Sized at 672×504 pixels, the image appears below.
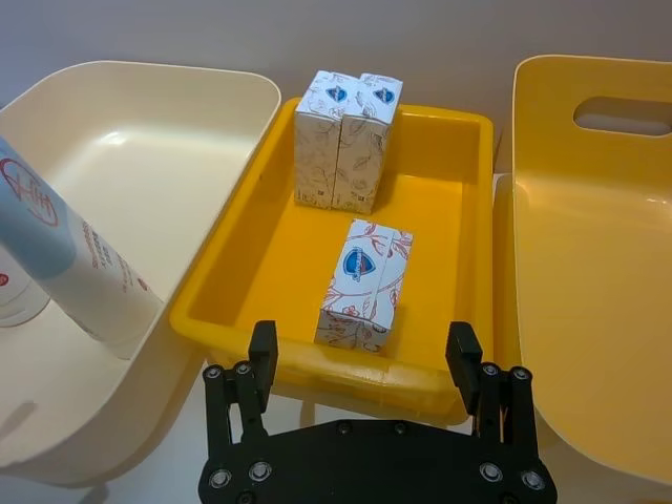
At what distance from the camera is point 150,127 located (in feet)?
1.49

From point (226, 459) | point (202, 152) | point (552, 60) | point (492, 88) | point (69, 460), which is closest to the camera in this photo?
point (226, 459)

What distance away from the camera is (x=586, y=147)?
0.36 metres

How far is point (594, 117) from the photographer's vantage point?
0.34m

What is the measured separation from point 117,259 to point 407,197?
9.69 inches

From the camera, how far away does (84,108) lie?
43.6 cm

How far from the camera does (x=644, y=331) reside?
30.2 cm

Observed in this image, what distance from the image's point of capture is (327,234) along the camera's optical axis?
36.0 centimetres

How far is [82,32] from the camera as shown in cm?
40.0

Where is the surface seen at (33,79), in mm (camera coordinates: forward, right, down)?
(460, -343, -194)

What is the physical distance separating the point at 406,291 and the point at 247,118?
242mm

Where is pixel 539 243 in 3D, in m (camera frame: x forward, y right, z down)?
(0.350, 0.172, -0.008)

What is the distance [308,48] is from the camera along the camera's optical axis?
0.36 meters

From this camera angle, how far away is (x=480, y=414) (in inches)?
5.25

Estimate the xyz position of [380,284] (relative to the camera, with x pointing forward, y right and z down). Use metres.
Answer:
(0.205, 0.021, 0.016)

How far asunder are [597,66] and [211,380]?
34.8 cm

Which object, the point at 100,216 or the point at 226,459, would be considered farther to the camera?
the point at 100,216

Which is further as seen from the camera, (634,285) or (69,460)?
(634,285)

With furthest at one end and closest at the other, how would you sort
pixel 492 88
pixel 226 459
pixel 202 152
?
1. pixel 202 152
2. pixel 492 88
3. pixel 226 459

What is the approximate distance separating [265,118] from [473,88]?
0.639ft

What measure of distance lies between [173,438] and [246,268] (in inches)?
4.83

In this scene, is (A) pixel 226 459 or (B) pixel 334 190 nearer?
(A) pixel 226 459

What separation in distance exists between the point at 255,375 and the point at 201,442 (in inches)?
5.94
